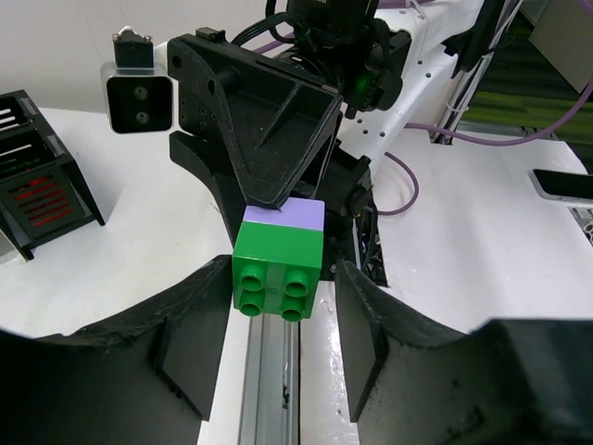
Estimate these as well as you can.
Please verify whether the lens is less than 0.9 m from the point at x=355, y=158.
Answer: Yes
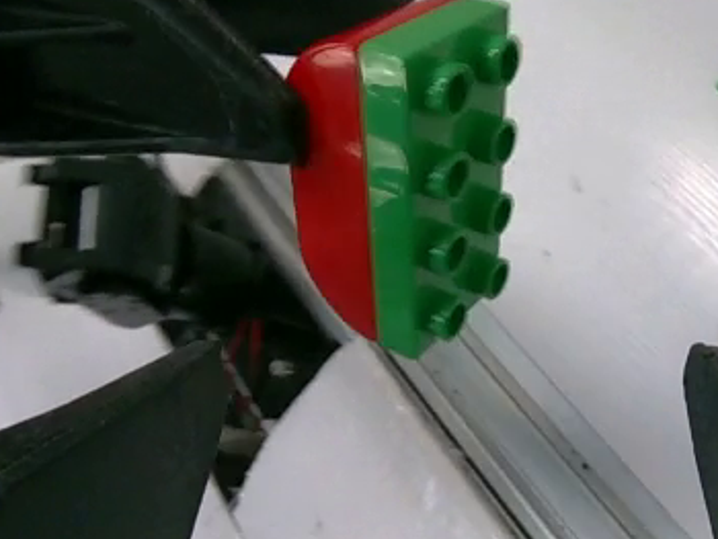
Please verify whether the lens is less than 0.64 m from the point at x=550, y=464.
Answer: Yes
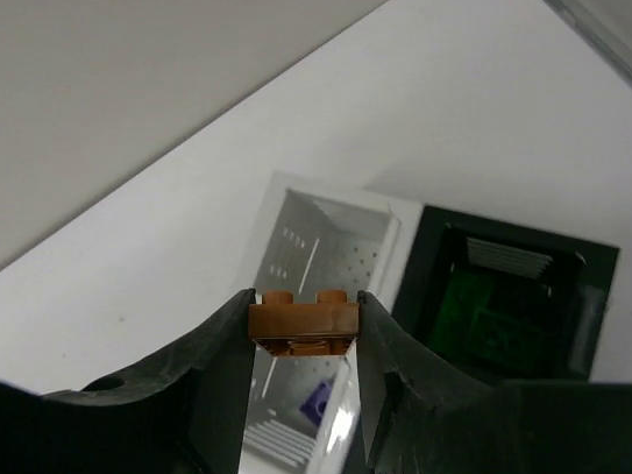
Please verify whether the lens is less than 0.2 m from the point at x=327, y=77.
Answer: No
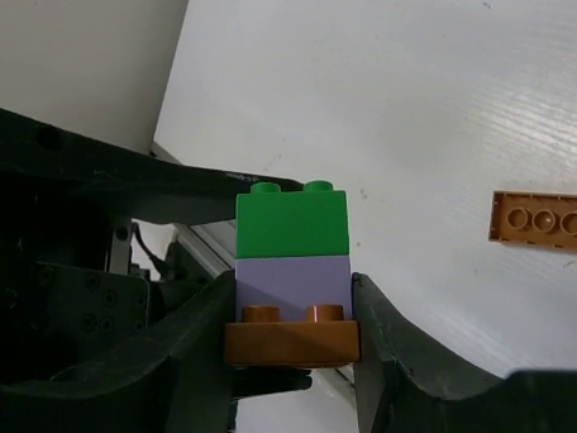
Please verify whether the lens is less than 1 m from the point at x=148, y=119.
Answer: Yes
